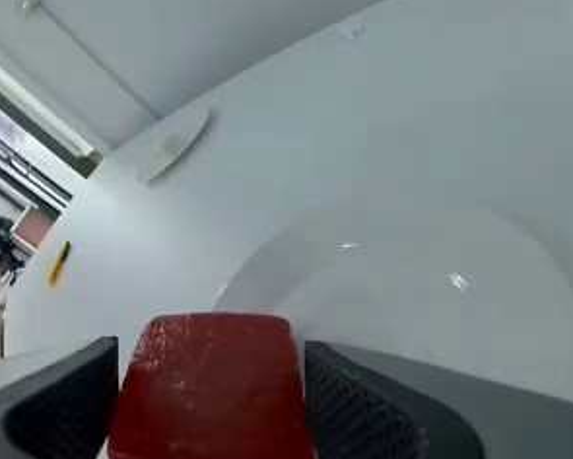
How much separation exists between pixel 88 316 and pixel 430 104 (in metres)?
0.34

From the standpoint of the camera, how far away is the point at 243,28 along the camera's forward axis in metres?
0.48

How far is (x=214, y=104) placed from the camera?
41.7 centimetres

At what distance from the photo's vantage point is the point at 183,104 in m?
0.67

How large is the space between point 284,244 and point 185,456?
4.31 inches

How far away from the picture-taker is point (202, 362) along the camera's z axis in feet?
0.29

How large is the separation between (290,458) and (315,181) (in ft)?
0.49

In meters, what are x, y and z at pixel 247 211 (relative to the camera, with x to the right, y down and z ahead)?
(-0.028, -0.013, 0.210)

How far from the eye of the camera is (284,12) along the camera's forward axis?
441 millimetres

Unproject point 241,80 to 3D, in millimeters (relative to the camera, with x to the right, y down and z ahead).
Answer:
(-60, -224, 404)

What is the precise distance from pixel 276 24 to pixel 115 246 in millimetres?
465

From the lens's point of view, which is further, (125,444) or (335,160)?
(335,160)

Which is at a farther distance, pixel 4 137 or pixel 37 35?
pixel 4 137

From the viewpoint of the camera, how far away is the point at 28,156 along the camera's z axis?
160.8cm

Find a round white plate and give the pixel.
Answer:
[445,298]

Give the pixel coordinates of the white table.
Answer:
(562, 123)

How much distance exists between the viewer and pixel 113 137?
0.83 m

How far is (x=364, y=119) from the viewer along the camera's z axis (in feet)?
0.63

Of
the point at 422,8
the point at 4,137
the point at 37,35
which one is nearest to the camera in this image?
the point at 422,8
